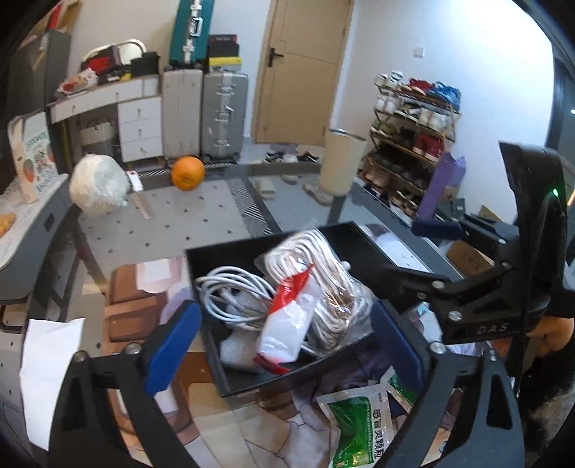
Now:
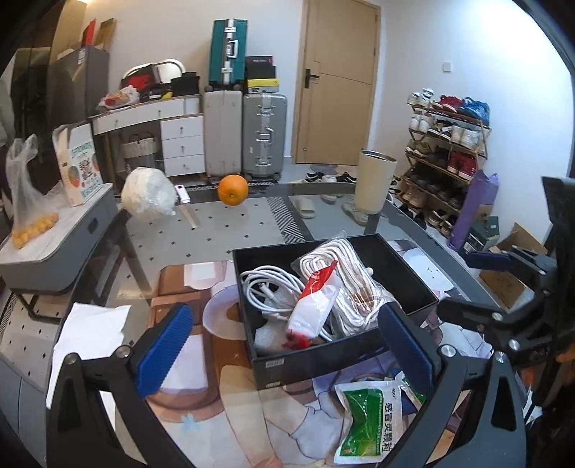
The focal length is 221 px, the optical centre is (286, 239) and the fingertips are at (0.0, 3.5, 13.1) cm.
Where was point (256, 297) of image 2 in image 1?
[216, 305]
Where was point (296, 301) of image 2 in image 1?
[264, 310]
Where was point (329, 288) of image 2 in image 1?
[304, 298]
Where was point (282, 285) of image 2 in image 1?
[246, 290]
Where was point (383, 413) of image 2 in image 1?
[371, 421]
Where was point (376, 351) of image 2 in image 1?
[357, 354]
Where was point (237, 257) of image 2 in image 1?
[191, 258]
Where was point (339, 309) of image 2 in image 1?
[315, 315]
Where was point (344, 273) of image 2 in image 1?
[318, 271]
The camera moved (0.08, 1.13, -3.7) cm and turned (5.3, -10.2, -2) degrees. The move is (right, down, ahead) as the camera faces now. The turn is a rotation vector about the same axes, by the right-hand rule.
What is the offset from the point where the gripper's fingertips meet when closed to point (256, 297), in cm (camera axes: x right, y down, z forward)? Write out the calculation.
Same point in image 1: (216, 305)
Lens distortion: small
Without the rotation = (216, 305) rotated by (-5.3, 10.2, 2) degrees = (253, 323)
Parallax in y = 323 - 297 = 26 px
Pixels from centre = 323 - 239 = 84 px
Depth = (focal length · move down - pixels from centre · move ahead) / parallax = (221 · 1.13 - 84 · (-3.7)) / 26 = (249.73 - (-310.8)) / 26 = 560.53 / 26 = 21.6 cm
Right of the camera ≈ -3.1 cm
Down from the camera ≈ 5.8 cm
From the fingertips = (right, down, depth) - fingertips = (-3.1, 5.8, 21.6) - (0.0, 3.5, 13.1) = (-3.1, 2.3, 8.5) cm
Between the fingers? no
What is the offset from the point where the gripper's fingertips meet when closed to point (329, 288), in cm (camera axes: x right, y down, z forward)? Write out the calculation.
Same point in image 1: (304, 298)
Lens distortion: small
Without the rotation = (304, 298) rotated by (-5.3, 10.2, 2) degrees = (343, 324)
Parallax in y = 324 - 288 = 36 px
Pixels from centre = 324 - 239 = 85 px
Depth = (focal length · move down - pixels from centre · move ahead) / parallax = (221 · 1.13 - 85 · (-3.7)) / 36 = (249.73 - (-314.5)) / 36 = 564.23 / 36 = 15.7 cm
Right of the camera = (x - centre x) · depth / focal length = (329 - 286) · 15.7 / 221 = 3.1 cm
Down from the camera = (y - centre y) · depth / focal length = (288 - 239) · 15.7 / 221 = 3.5 cm
From the fingertips = (right, down, depth) - fingertips = (3.1, 3.5, 15.7) - (0.0, 3.5, 13.1) = (3.1, 0.0, 2.6) cm
Between the fingers? no
